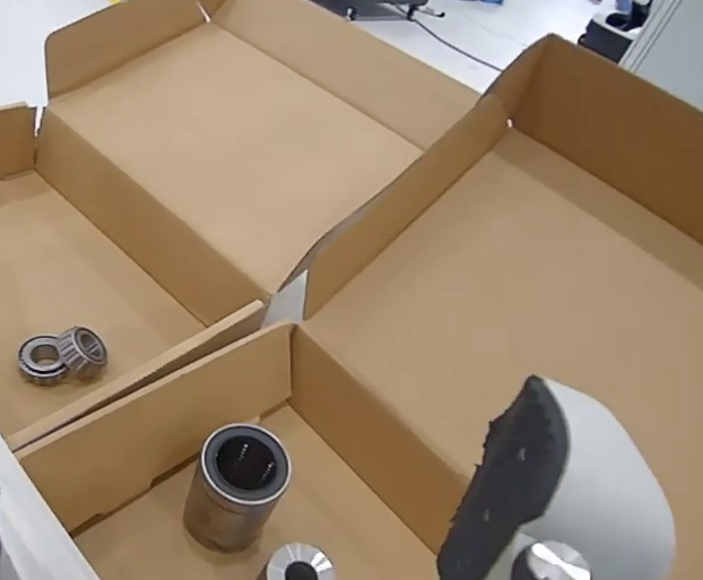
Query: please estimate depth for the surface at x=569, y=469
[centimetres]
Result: Measured from the camera, the surface at x=569, y=469 is 8.5 centimeters away.
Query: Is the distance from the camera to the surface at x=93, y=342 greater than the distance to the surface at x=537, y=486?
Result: Yes.
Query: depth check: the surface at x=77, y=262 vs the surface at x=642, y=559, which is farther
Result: Comparing the surface at x=77, y=262 with the surface at x=642, y=559, the object at greater depth is the surface at x=77, y=262.
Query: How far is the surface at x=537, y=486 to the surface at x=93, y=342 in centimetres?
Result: Going straight from the surface at x=537, y=486 to the surface at x=93, y=342 covers 34.7 centimeters.
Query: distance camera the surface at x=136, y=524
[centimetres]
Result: The depth at the surface at x=136, y=524 is 29.4 centimeters.
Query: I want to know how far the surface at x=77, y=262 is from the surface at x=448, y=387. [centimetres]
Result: From the surface at x=77, y=262 to the surface at x=448, y=387 it is 31.6 centimeters.
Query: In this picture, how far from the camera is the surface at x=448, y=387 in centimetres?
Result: The surface at x=448, y=387 is at a depth of 34.3 centimeters.
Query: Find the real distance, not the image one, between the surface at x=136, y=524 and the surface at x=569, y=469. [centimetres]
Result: As the crow flies, the surface at x=136, y=524 to the surface at x=569, y=469 is 28.8 centimeters.
